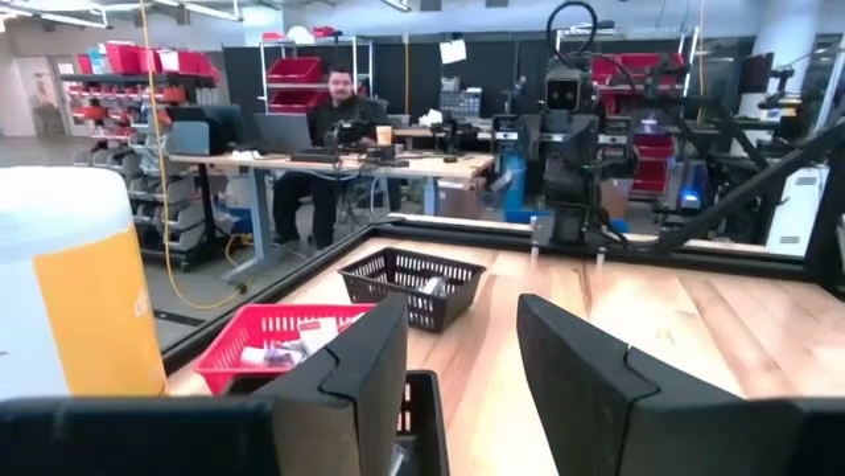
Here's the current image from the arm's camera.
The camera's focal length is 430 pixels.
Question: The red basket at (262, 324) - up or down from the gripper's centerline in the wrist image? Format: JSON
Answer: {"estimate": "down"}

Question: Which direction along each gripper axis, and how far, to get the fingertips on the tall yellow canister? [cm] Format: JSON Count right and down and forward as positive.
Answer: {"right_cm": -17.8, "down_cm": 5.3, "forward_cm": 8.0}

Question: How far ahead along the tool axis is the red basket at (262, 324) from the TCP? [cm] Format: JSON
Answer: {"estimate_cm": 27.6}

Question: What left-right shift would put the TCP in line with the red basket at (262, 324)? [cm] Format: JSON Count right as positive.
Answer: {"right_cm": -17.5}

